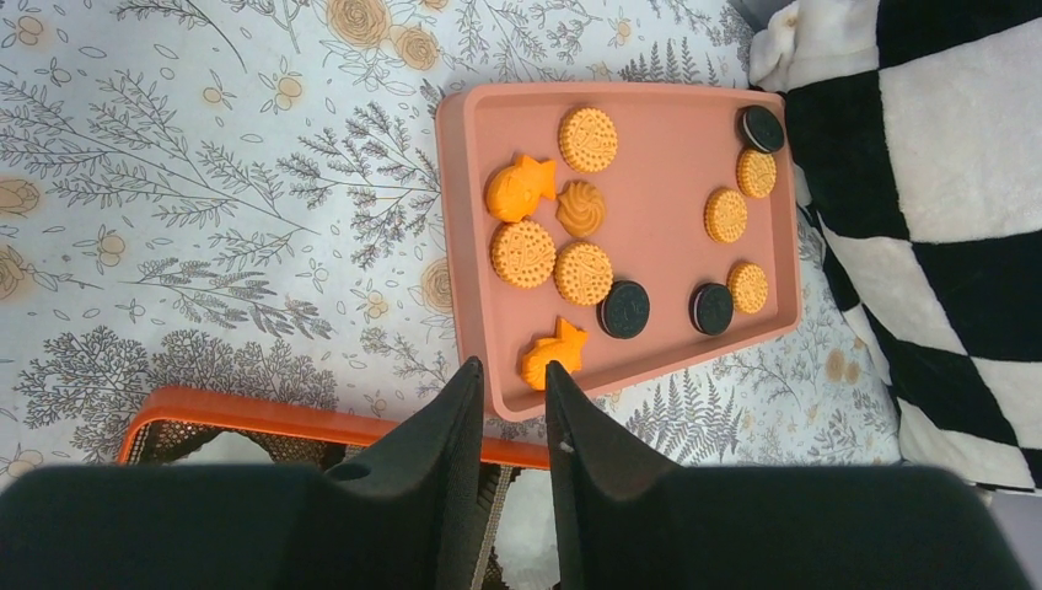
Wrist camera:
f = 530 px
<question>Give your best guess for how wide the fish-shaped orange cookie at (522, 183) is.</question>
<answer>34 mm</answer>
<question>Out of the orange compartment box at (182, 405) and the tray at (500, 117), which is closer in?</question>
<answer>the orange compartment box</answer>
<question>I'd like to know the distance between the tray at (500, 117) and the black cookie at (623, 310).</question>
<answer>170 mm</answer>
